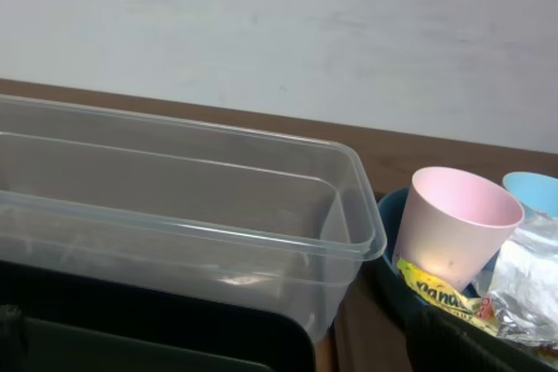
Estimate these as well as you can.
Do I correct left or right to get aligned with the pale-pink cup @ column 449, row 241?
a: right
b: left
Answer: a
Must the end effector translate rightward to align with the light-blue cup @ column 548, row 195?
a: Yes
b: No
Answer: a
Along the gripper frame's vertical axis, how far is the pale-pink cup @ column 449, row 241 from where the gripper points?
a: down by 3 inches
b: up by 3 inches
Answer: a
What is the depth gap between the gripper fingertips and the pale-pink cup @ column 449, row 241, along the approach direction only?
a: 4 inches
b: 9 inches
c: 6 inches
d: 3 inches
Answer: c
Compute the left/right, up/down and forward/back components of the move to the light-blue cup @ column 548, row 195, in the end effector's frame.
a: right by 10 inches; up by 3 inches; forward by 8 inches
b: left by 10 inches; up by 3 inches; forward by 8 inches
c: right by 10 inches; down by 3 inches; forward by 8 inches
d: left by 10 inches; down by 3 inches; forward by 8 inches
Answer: c
